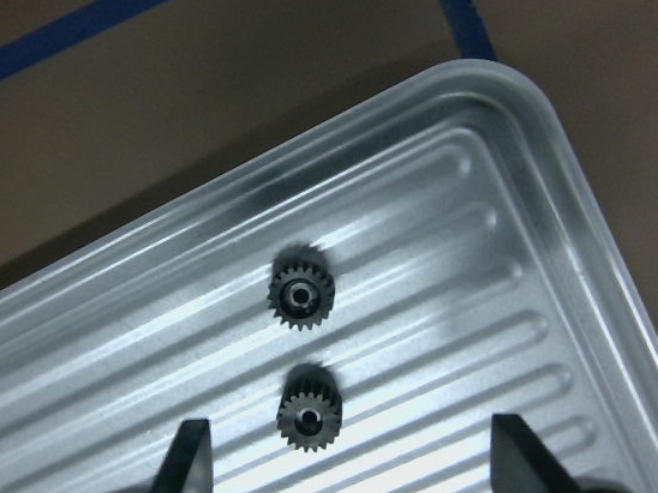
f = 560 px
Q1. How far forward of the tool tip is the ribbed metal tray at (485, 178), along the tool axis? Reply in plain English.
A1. For the fingertips to be even with the ribbed metal tray at (485, 178), the arm must advance 29 mm.

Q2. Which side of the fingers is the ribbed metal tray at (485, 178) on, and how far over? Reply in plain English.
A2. I need to move sideways to line up with the ribbed metal tray at (485, 178), and the move is 46 mm right.

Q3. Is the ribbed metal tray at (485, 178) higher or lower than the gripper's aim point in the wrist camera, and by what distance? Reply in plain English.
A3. In the tool frame, the up-or-down offset from the tool line to the ribbed metal tray at (485, 178) is 74 mm up.

